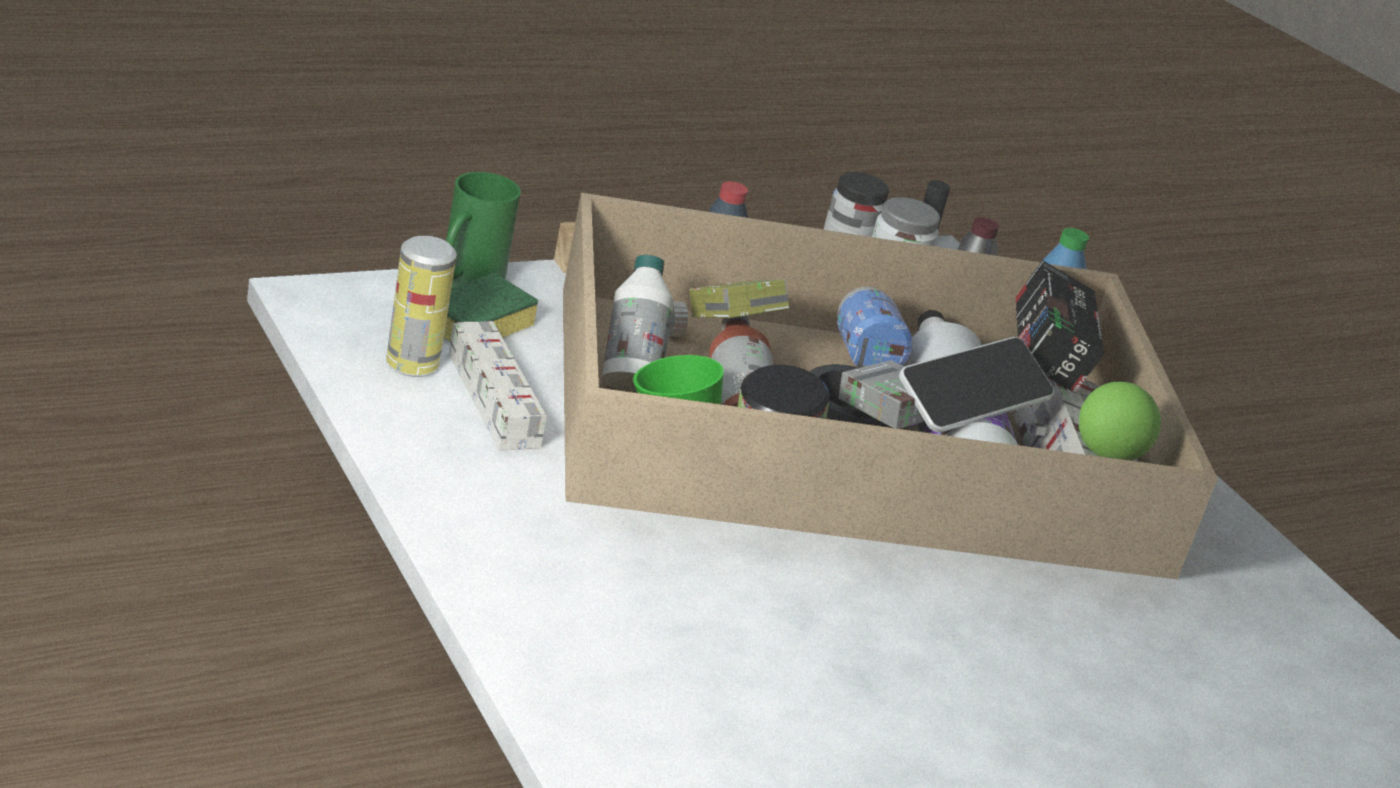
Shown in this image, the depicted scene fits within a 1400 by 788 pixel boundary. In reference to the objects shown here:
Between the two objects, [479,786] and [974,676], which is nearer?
[974,676]

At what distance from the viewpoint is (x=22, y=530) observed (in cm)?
275.5

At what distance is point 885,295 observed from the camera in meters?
2.13

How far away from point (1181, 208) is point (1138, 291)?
1.615 ft

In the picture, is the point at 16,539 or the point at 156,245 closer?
the point at 16,539

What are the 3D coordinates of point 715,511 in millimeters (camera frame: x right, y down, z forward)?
(14, 109, 1886)

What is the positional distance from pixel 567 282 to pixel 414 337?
244 millimetres

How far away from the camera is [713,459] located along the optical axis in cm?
185.5

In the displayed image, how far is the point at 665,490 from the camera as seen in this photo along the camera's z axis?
1.87m

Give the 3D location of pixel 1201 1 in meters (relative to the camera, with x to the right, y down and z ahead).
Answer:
(1.442, -1.129, 5.823)

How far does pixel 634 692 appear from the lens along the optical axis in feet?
5.44

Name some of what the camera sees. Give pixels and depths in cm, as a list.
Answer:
- mug [482, 225]: 211.1 cm
- can [785, 391]: 191.6 cm

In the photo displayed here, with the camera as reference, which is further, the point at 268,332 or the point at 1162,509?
the point at 268,332

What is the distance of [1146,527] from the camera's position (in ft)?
6.32

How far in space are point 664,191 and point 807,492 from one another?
2.23m

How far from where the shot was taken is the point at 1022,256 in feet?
13.55

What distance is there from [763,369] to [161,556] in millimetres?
1174

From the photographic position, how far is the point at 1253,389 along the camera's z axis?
3.83 m
